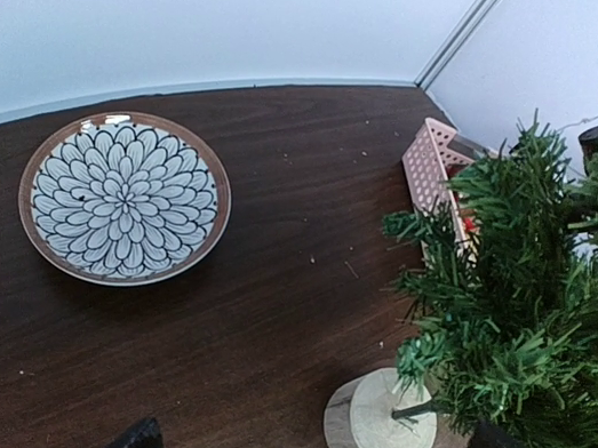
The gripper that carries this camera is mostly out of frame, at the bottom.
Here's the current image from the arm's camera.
<question>left/right distance from the fingertips to the blue-and-white patterned plate at x=126, y=197
Use a full sentence.</question>
<answer>The left/right gap between the gripper fingers and the blue-and-white patterned plate at x=126, y=197 measures 18.9cm left.</answer>
<question>Under 5cm from my fingertips to the tree at x=575, y=262? (Y/N)</question>
<answer>N</answer>
